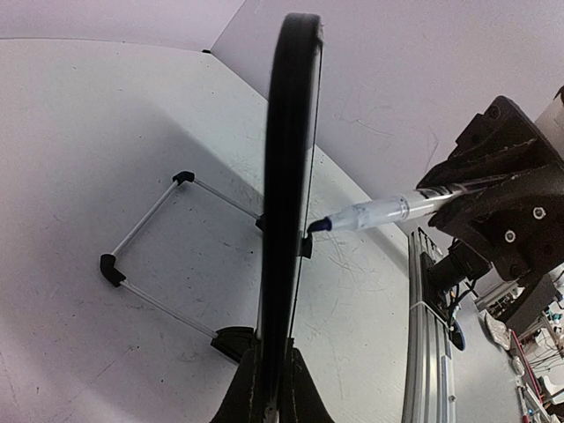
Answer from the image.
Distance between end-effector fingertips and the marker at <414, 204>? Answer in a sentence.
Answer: The separation between the fingertips and the marker at <414, 204> measures 7.2 cm.
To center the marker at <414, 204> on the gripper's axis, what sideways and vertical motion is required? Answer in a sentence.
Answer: Aligning the claw with the marker at <414, 204> in the tool frame takes 4.9 cm right and 4.5 cm up.
